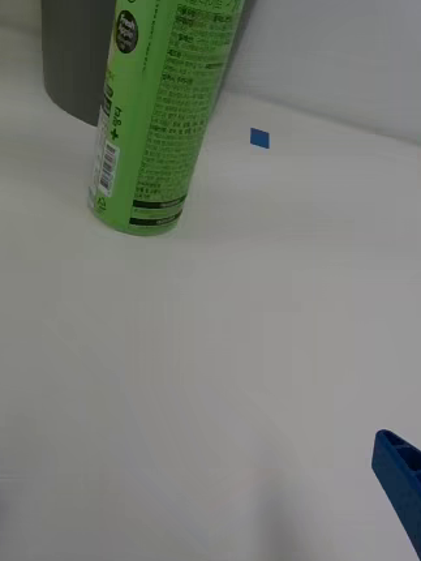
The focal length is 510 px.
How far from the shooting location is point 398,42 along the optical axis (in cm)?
54.3

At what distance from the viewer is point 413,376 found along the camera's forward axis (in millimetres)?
304

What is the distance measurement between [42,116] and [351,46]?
33.2 cm

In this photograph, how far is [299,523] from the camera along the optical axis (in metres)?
0.212

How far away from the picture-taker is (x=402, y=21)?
20.87 inches

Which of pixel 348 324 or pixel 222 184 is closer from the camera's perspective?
pixel 348 324

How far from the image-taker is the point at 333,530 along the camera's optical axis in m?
0.215

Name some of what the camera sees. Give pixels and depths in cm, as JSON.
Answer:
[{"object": "green-labelled bottle", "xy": [163, 78], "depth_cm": 26.2}, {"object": "gray bin", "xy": [89, 1], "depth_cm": 36.7}]

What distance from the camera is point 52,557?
0.174 metres

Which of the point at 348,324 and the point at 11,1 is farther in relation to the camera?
the point at 11,1

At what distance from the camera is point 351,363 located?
29.7 centimetres

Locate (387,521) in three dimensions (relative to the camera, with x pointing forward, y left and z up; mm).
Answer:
(225, -79, -107)

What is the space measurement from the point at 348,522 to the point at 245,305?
0.433 feet

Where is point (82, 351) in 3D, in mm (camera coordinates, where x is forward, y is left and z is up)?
(247, 63, -35)

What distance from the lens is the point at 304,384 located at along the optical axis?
27.4 cm

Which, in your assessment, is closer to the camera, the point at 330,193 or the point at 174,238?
the point at 174,238

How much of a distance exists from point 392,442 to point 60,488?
0.126 m

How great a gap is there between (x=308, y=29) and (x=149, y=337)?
1.364ft
